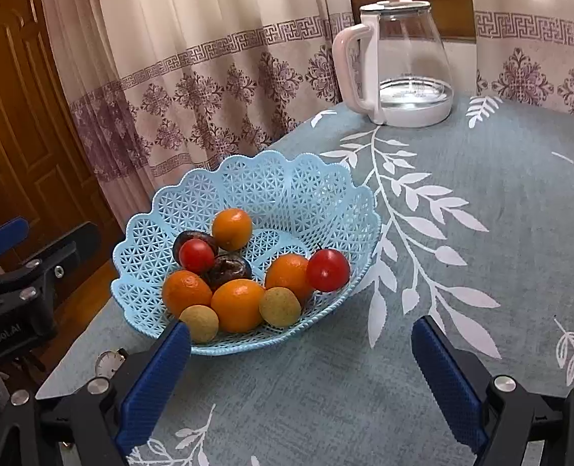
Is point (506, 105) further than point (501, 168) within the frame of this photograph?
Yes

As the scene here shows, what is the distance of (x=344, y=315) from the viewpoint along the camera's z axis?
0.712 ft

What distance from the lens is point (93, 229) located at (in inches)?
5.62

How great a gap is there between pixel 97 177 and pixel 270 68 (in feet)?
3.803

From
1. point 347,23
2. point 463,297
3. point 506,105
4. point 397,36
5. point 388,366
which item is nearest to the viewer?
point 388,366

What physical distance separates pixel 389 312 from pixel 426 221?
10.5 centimetres

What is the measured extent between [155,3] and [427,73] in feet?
2.882

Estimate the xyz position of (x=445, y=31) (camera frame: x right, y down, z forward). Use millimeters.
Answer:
(317, -415, 474)

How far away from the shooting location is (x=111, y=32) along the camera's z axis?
0.869 m

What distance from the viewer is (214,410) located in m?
0.180

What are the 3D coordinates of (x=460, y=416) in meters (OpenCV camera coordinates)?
(0.048, 0.052, 0.066)

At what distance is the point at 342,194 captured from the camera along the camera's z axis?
26.9cm

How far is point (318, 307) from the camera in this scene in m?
0.211

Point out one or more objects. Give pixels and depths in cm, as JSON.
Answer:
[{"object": "bench", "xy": [531, 306], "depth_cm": 17.2}, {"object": "single orange", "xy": [231, 228], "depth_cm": 27.3}, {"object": "small red tomato", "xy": [197, 255], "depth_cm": 23.0}, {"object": "larger red tomato", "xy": [328, 270], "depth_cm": 20.1}]

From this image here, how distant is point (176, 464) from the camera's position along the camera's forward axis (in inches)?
6.01

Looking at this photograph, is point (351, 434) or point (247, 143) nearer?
point (351, 434)

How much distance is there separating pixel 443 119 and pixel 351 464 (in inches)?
18.24

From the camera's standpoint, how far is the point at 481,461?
1.65 inches
